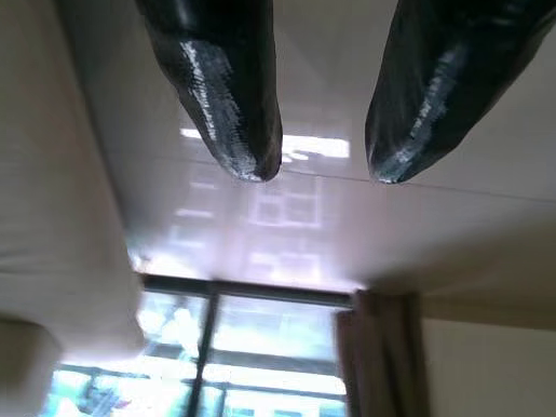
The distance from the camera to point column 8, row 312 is 93.5 cm.
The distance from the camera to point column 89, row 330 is 100.5 cm.
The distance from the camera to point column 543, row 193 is 96.6 cm.
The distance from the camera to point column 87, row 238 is 85.6 cm.
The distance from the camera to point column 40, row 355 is 98.5 cm.
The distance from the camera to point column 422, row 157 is 8.2 cm.
